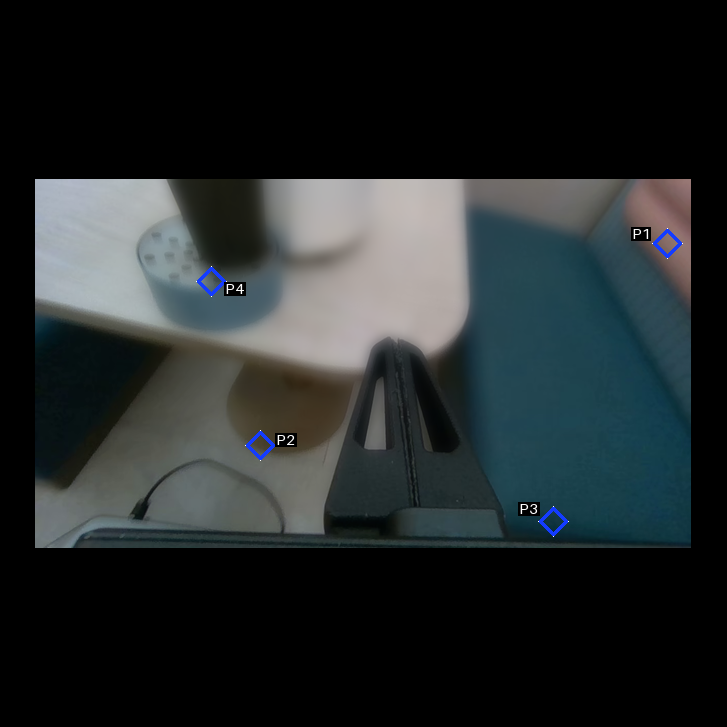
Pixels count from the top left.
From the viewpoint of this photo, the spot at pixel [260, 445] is 0.984 meters away.
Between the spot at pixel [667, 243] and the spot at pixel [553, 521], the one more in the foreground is the spot at pixel [553, 521].
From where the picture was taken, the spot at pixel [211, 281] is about 0.268 meters away.
